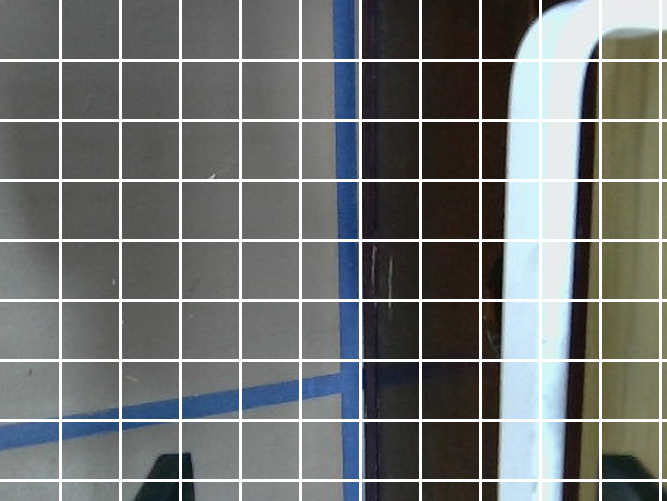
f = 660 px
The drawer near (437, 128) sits 8.9 inches from the camera.
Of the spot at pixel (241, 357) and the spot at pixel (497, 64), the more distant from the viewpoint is the spot at pixel (241, 357).
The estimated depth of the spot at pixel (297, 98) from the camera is 10.9 inches.
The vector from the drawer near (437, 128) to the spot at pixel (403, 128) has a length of 1.0 inches.
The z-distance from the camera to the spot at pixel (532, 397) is 5.4 inches.
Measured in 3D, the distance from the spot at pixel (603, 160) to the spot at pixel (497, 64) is 2.2 inches.
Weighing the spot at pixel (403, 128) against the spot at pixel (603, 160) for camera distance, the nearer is the spot at pixel (603, 160).
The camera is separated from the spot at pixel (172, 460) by 5.6 inches.
